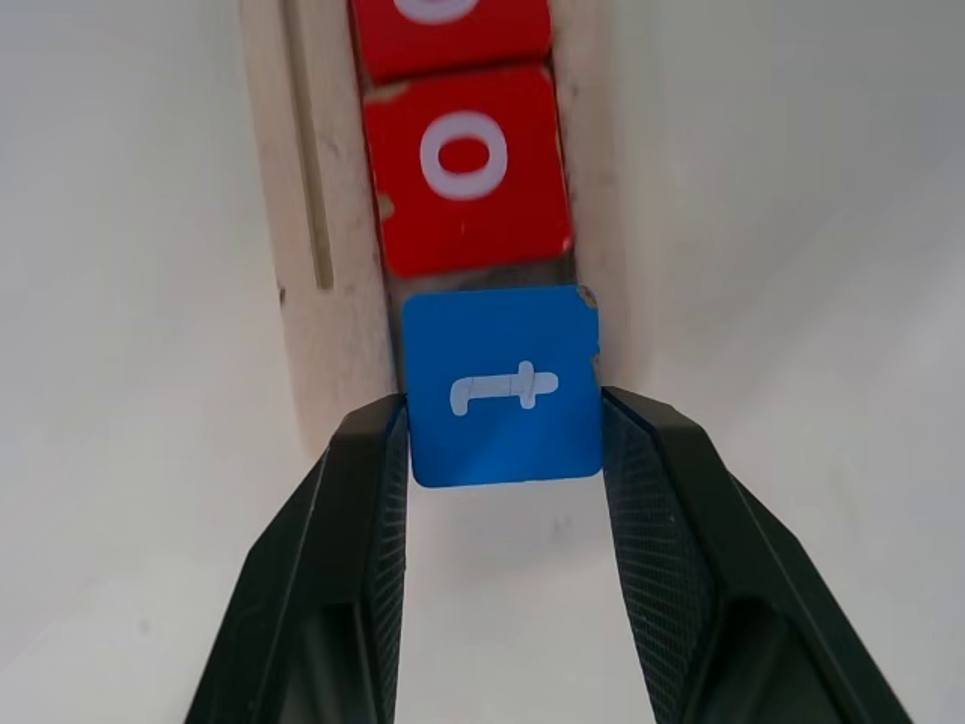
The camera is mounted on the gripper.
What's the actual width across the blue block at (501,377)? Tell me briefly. Just about 3.0 centimetres.
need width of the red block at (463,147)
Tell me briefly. 3.3 centimetres wide.
